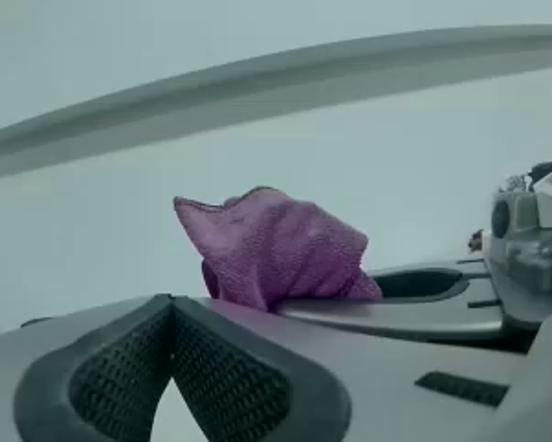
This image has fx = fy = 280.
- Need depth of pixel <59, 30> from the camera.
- roughly 65.4 cm
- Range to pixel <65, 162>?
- roughly 84.2 cm
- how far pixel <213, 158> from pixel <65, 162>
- roughly 61.0 cm
